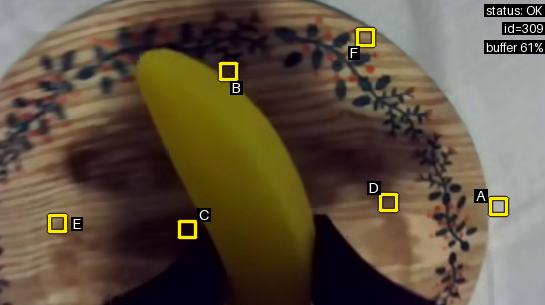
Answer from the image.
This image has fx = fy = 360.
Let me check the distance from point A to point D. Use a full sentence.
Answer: The segment joining point A and point D has a length of 8.1 centimeters.
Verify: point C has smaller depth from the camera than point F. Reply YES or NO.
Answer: NO
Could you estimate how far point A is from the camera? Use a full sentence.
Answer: Measured from the camera, point A is 18.0 centimeters away.
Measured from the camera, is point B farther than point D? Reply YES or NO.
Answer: NO
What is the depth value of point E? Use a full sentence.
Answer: Along the camera's viewing axis, point E is 15.1 centimeters out.
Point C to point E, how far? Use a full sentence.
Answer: Going straight from point C to point E covers 6.6 centimeters.
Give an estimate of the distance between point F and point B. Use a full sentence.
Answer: Measured point to point, point F and point B are 5.4 centimeters apart.
